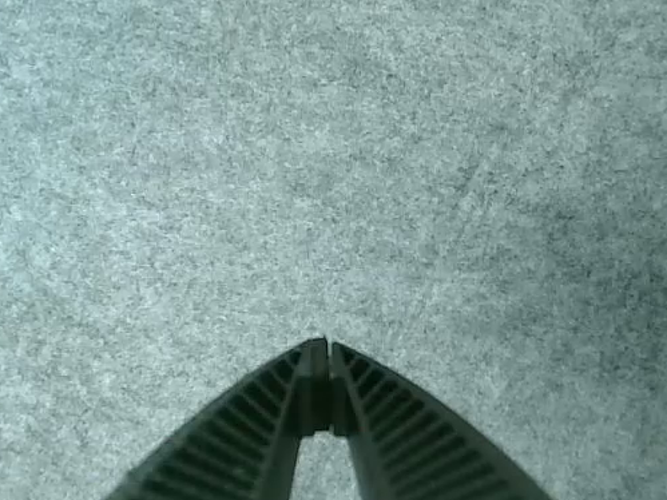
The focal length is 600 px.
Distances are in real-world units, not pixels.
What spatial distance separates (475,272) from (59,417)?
194 millimetres

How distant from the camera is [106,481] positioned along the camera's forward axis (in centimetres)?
26.9

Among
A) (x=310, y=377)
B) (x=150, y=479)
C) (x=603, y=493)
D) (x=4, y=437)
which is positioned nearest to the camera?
(x=150, y=479)

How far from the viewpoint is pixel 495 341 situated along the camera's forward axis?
0.249 m

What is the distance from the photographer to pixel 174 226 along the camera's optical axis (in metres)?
0.272

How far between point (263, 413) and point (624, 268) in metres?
0.194

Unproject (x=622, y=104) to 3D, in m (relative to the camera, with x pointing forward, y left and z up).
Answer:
(0.247, -0.120, 0.061)

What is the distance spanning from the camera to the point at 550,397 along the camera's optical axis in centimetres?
24.5

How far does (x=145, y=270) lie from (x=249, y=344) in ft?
0.188

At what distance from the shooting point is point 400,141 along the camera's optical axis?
10.23 inches

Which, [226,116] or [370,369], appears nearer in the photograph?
[370,369]

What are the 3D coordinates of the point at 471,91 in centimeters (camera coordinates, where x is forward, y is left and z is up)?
(25.6, -5.9, 6.8)

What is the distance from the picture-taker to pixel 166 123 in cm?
27.5

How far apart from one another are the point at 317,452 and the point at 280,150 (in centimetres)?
13.1

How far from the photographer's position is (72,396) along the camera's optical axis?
10.81 inches

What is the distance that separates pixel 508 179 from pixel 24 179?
0.216 metres

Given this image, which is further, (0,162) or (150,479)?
(0,162)

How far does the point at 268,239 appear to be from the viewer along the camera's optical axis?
26.6cm

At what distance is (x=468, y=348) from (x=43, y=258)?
19.3 centimetres

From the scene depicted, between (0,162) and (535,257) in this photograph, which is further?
(0,162)

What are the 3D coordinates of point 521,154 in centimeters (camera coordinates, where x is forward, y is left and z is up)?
(25.2, -8.0, 4.0)

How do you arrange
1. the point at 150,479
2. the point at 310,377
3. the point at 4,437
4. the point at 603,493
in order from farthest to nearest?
the point at 4,437, the point at 603,493, the point at 310,377, the point at 150,479

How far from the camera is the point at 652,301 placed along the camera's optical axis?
0.243 metres
